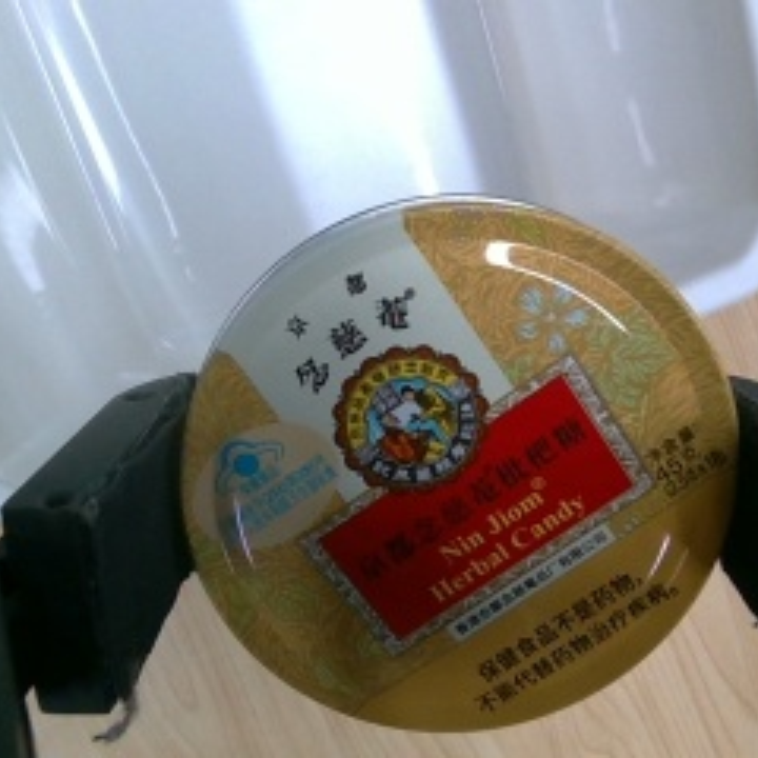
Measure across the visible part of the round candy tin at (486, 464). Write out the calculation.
Actual span ≈ 6.4 cm
Edges: (187, 464), (731, 464)
Span in the image = 731 - 187 = 544 px
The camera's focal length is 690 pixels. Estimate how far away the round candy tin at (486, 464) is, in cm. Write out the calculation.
Distance = focal length * actual span / span in the image = 690 * 6.4 / 544 = 8.1 cm
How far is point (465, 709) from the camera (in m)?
0.085
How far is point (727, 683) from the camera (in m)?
0.309
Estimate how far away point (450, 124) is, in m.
0.244
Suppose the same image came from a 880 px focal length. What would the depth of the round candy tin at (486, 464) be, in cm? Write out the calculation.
Distance = focal length * actual span / span in the image = 880 * 6.4 / 544 = 10.4 cm
